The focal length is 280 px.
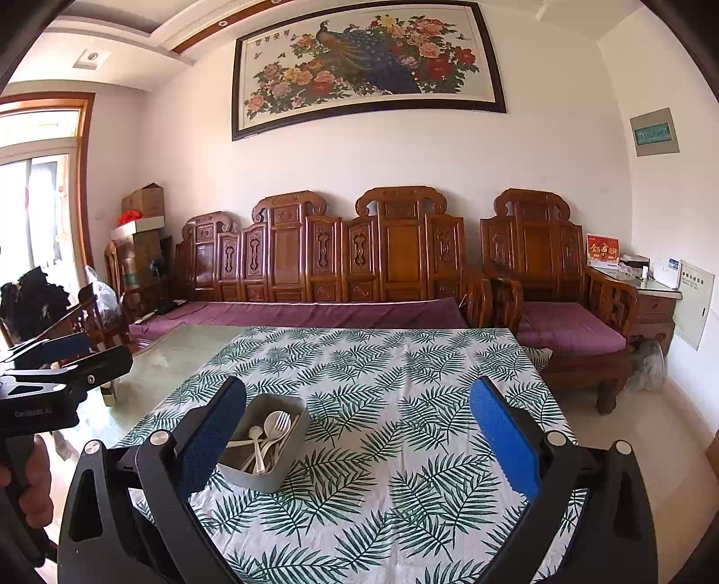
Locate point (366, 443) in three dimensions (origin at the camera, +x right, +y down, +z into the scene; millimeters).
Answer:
(17, 260, 466)

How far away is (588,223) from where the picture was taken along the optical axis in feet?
4.106

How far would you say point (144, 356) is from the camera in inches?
31.62

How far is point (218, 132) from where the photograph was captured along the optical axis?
157.4 cm

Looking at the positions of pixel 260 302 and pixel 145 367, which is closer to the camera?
pixel 145 367

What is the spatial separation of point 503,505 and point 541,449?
37.8 cm

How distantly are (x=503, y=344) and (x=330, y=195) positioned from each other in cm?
129.2

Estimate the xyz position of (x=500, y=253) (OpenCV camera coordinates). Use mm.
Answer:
(802, -282, 1397)

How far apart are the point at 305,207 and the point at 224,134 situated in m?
0.918

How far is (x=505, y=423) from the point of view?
83mm

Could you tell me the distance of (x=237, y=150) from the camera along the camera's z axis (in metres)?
1.595

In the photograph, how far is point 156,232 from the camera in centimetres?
173.9

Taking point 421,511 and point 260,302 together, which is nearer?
point 421,511

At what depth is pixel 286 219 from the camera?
1636 millimetres

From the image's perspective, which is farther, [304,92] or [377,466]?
[304,92]

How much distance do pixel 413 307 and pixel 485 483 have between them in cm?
110.8

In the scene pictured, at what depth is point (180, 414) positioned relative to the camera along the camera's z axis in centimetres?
52.8
